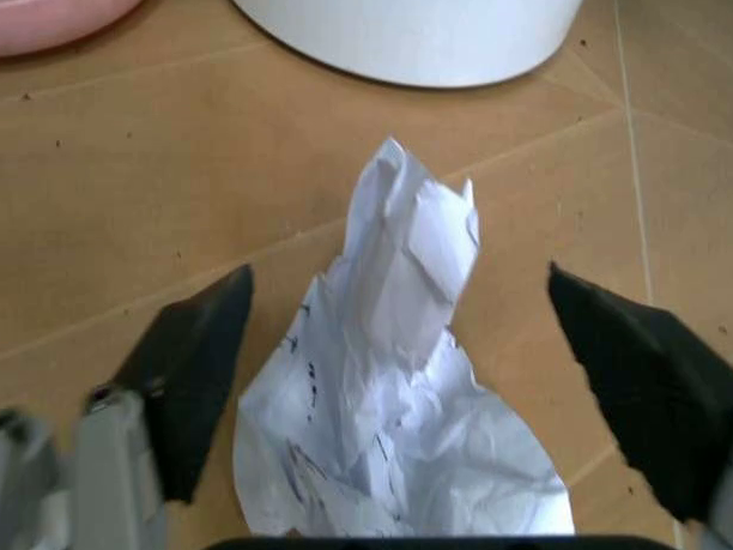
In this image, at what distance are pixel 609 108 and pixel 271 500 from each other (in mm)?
320

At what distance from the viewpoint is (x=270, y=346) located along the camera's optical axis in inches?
7.11

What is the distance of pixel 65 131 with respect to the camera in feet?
0.737

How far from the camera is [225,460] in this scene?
0.157 m

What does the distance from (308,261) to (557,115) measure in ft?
0.693

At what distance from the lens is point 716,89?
13.18 inches

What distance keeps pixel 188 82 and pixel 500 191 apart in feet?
0.698

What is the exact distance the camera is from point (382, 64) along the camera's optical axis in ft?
0.854

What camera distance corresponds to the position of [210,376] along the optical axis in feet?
0.289

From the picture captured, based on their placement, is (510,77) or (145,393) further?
(510,77)

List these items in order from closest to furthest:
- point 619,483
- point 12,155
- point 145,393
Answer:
point 145,393, point 619,483, point 12,155

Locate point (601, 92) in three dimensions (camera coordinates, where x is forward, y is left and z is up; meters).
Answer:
(0.311, -0.189, 0.110)

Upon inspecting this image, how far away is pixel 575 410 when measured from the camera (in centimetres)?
18.7

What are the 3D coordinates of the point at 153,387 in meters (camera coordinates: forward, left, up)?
(0.073, 0.041, -0.016)

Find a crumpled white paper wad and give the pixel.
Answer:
[393,408]

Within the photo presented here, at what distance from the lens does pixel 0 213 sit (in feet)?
0.639

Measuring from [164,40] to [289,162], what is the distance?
131mm

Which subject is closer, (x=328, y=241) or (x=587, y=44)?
(x=328, y=241)
